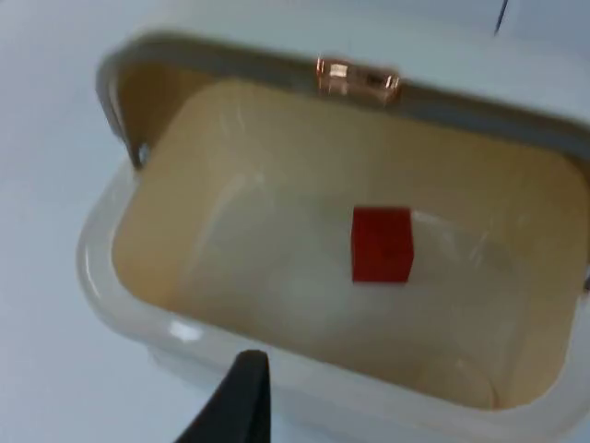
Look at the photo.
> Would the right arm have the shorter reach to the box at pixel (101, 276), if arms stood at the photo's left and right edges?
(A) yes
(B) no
(B)
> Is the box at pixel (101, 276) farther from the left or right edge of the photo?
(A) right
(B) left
(A)
